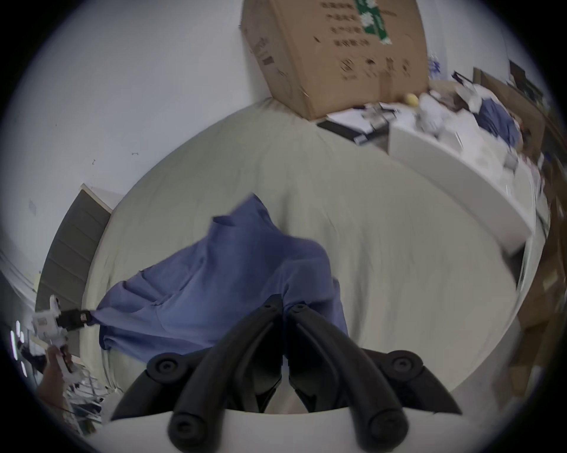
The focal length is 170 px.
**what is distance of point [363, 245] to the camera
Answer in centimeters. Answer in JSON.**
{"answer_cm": 17.8}

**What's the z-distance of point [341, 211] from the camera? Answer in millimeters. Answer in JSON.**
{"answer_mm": 213}

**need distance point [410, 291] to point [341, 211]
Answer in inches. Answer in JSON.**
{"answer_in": 5.1}

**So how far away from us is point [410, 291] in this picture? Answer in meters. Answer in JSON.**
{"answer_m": 0.131}

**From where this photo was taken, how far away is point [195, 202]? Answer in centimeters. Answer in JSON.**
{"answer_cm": 34.2}

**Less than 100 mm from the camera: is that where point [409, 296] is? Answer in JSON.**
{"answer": false}

